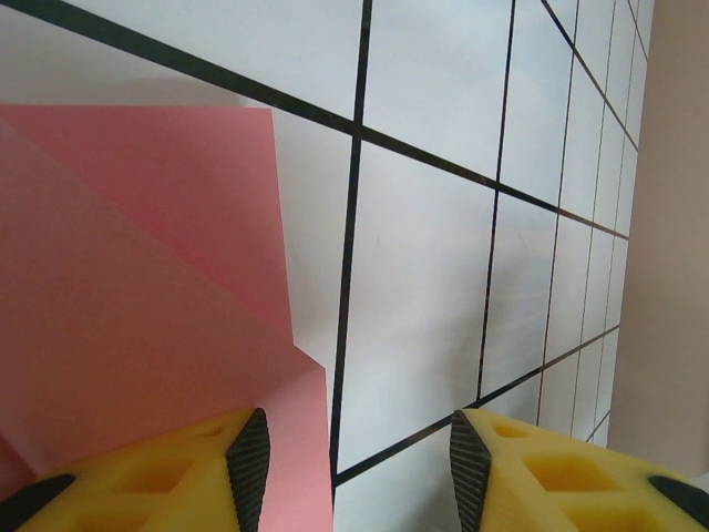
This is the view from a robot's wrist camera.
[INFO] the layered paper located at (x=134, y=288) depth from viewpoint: 3.0 inches.
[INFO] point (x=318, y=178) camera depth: 4.4 inches.
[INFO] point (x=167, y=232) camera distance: 3.2 inches.
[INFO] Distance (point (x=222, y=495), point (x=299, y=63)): 3.6 inches.
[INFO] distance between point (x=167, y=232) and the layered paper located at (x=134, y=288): 0.5 inches.
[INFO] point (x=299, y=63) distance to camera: 4.0 inches.
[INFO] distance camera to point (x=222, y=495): 2.7 inches.
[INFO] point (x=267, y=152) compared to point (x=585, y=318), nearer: Point (x=267, y=152).
